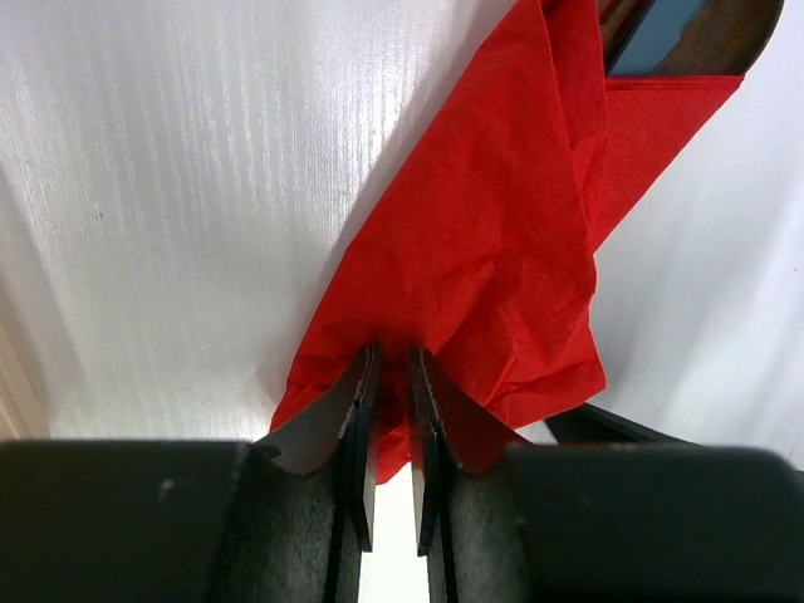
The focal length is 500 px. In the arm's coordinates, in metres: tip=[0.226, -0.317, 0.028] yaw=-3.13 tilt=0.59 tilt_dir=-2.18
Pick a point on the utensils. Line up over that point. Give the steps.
Utensils: at (754, 23)
Going straight down, the gripper lands at: (390, 362)
Gap right in the image ≈ 0.113 m
Gap up in the image ≈ 0.096 m
Image right, in the arm's axes = (cos(yaw), sin(yaw)) = (cos(-3.13), sin(-3.13)) = (-1.000, -0.012)
Image up, in the arm's axes = (-sin(yaw), cos(yaw)) = (0.012, -1.000)
Move = gap right · image right + gap up · image up = 0.113 · (-1.000, -0.012) + 0.096 · (0.012, -1.000) = (-0.112, -0.097) m
New position = tip + move = (0.226, -0.317) + (-0.112, -0.097) = (0.114, -0.414) m
Distance to move = √((-0.112)² + (-0.097)²) = 0.148 m
Lined up before moving (within 0.02 m)? 0.148 ≥ 0.02, so no
